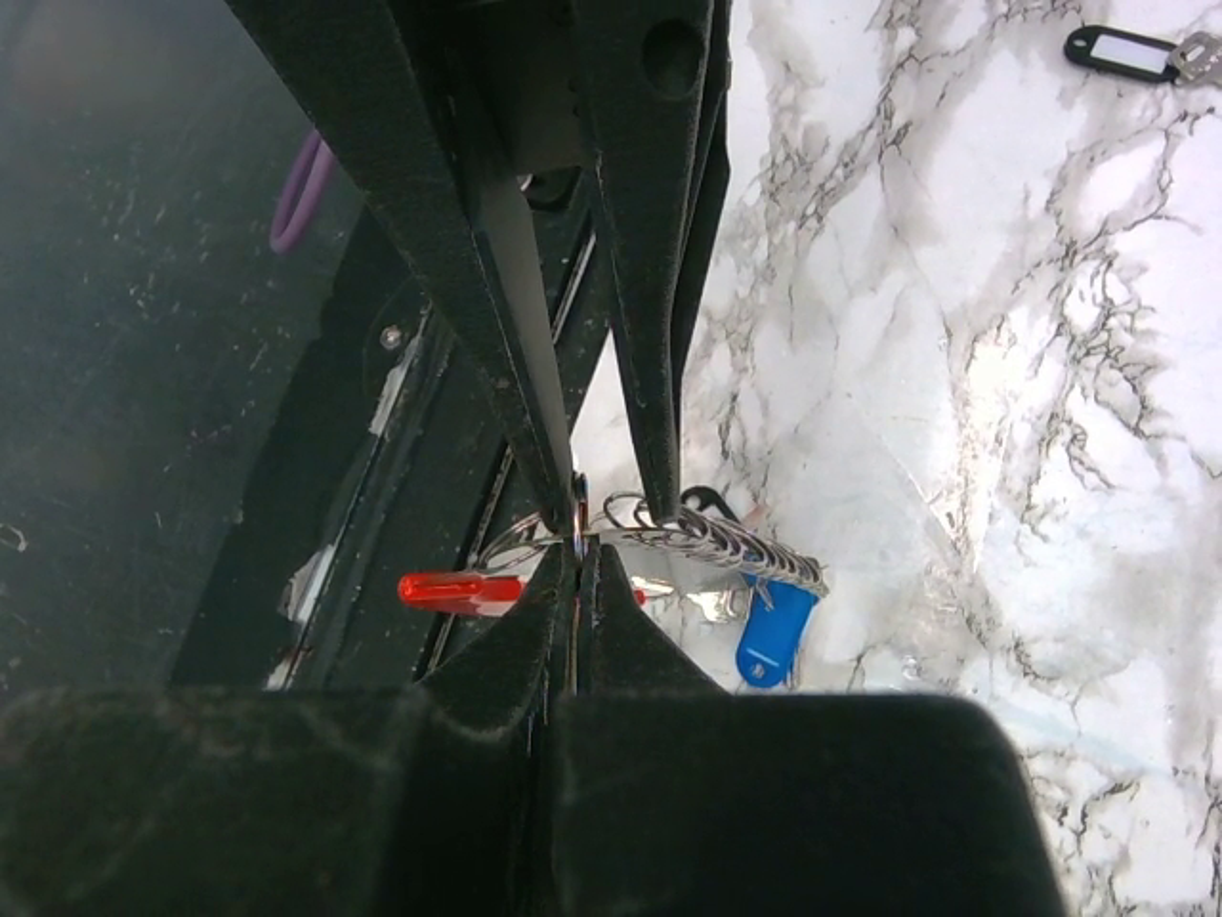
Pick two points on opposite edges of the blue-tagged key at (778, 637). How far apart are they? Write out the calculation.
Real size ≈ 2.1 cm
Edges: (747, 626), (799, 645)
Size in the image = sqrt((799 - 747)^2 + (645 - 626)^2) = 55 px
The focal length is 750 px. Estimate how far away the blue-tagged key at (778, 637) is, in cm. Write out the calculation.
Distance from the camera = focal length * real size / size in the image = 750 * 2.1 / 55 = 28.6 cm
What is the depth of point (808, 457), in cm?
31.7
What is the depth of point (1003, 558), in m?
0.290
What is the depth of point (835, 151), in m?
0.348
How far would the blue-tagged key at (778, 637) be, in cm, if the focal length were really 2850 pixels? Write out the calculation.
Distance from the camera = focal length * real size / size in the image = 2850 * 2.1 / 55 = 108.8 cm
